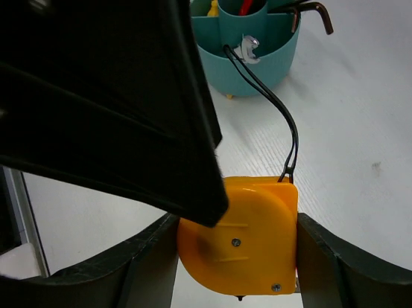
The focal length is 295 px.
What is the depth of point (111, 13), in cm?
6.7
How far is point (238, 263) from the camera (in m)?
0.132
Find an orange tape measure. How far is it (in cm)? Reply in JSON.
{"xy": [242, 234], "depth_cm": 12.8}
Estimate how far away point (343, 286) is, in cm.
7.4
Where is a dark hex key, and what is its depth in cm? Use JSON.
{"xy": [324, 16], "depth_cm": 34.9}
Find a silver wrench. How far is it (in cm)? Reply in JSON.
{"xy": [250, 46], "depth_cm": 31.5}
